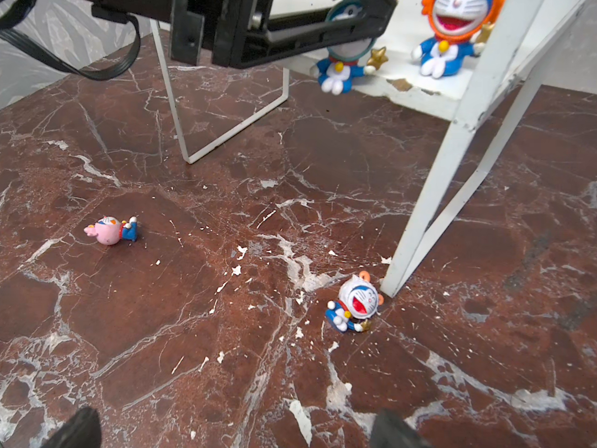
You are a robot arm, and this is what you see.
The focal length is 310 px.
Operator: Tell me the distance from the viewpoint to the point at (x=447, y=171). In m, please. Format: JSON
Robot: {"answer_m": 0.200}
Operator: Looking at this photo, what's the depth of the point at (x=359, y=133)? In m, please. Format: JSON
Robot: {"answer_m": 0.459}
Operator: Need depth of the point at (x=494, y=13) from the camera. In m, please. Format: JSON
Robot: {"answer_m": 0.179}
